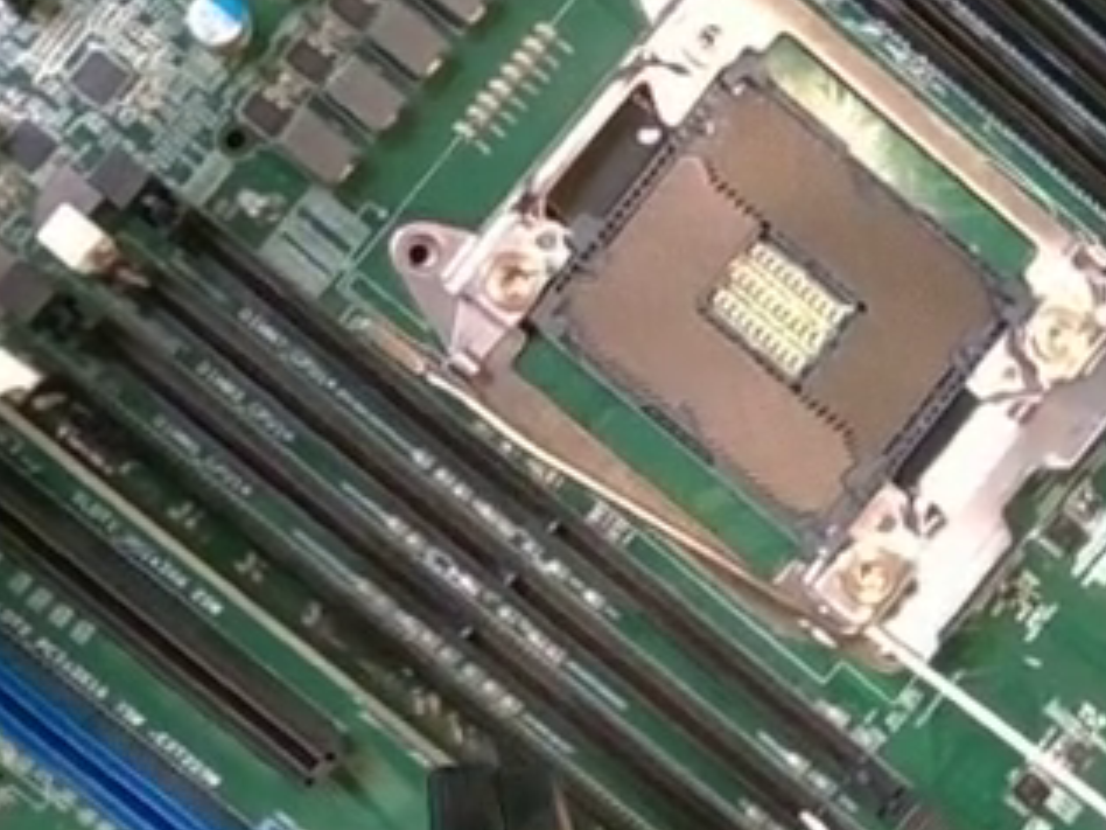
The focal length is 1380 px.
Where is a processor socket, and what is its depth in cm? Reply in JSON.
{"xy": [778, 302], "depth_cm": 21.2}
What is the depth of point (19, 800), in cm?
20.9
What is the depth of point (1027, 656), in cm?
21.5
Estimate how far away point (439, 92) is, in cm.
21.0
